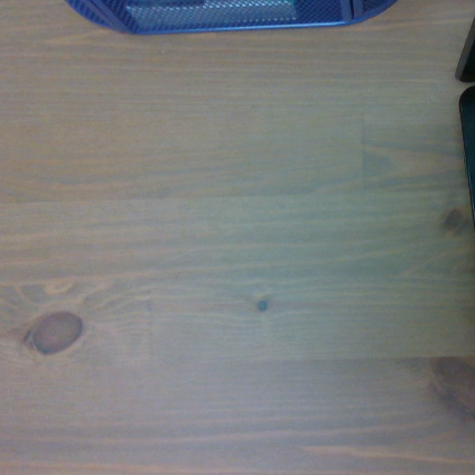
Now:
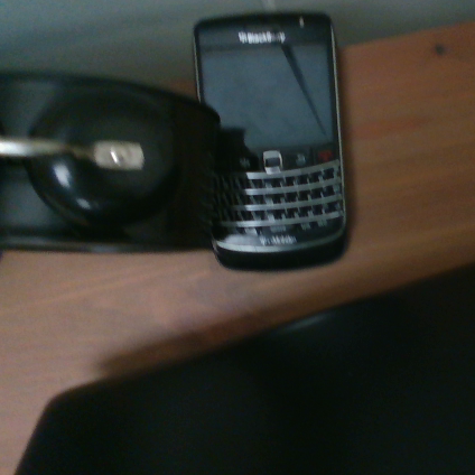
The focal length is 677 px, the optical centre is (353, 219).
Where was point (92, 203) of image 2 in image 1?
out of view
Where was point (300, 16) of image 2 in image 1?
out of view
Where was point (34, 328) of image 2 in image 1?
[417, 35]
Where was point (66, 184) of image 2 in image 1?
out of view
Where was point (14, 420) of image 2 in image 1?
[388, 103]
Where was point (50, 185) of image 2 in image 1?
out of view
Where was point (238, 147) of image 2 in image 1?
out of view
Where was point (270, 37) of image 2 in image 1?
out of view
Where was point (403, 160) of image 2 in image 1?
out of view
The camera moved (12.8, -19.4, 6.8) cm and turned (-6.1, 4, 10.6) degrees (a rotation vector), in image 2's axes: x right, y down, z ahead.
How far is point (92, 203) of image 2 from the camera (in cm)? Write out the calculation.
Match in image 1: out of view, so can't triangulate
Depth by eye ≈ 19.0 cm
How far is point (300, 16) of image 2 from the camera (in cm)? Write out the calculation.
Match in image 1: out of view, so can't triangulate
Depth by eye ≈ 29.0 cm
